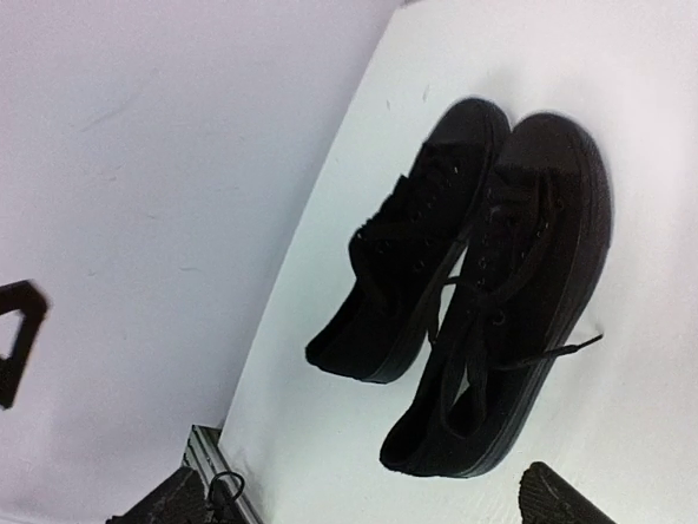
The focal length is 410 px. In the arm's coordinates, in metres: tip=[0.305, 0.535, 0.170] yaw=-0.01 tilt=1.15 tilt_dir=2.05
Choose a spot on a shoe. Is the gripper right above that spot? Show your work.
Shoe: at (407, 250)
Where the gripper would land: (580, 462)
Error right in the picture ≈ -0.080 m
Error up in the picture ≈ 0.154 m
Picture right, in the arm's axes = (cos(yaw), sin(yaw)) = (cos(-0.01), sin(-0.01)) = (1.000, -0.010)
Picture up, in the arm's axes = (-sin(yaw), cos(yaw)) = (0.010, 1.000)
Move = error right × picture right + error up × picture up = -0.080 × (1.000, -0.010) + 0.154 × (0.010, 1.000) = (-0.078, 0.155) m
Target = tip + move = (0.305, 0.535) + (-0.078, 0.155) = (0.227, 0.690) m
Distance to move = √((-0.078)² + 0.155²) = 0.174 m
Lined up (within 0.02 m)? 0.174 ≥ 0.02, so no
